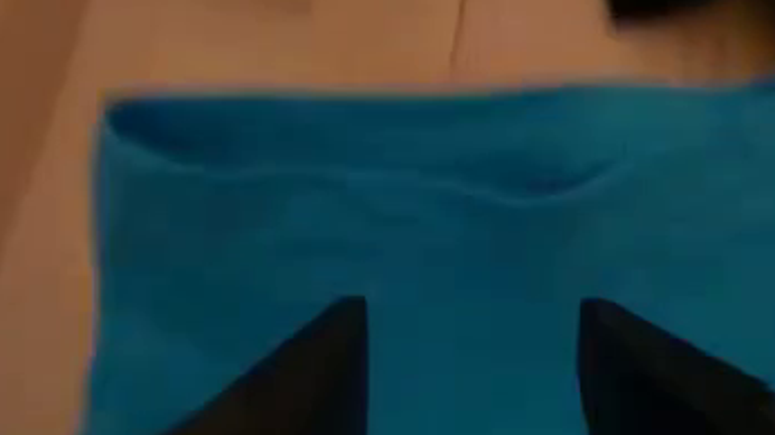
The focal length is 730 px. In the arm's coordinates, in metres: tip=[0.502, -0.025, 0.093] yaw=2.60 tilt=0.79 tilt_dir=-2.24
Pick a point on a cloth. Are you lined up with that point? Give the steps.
Cloth: at (471, 359)
Where the gripper would land if lowered straight down: (422, 426)
Offset right in the picture ≈ 0.013 m
Offset up in the picture ≈ 0.017 m
Picture right, in the arm's axes = (cos(yaw), sin(yaw)) = (cos(2.60), sin(2.60)) = (-0.857, 0.516)
Picture up, in the arm's axes = (-sin(yaw), cos(yaw)) = (-0.516, -0.857)
Move = offset right × picture right + offset up × picture up = 0.013 × (-0.857, 0.516) + 0.017 × (-0.516, -0.857) = (-0.020, -0.008) m
Goal = tip + move = (0.502, -0.025) + (-0.020, -0.008) = (0.482, -0.033) m
Distance to move = √((-0.020)² + (-0.008)²) = 0.022 m
Lined up (within 0.02 m)? 0.022 ≥ 0.02, so no
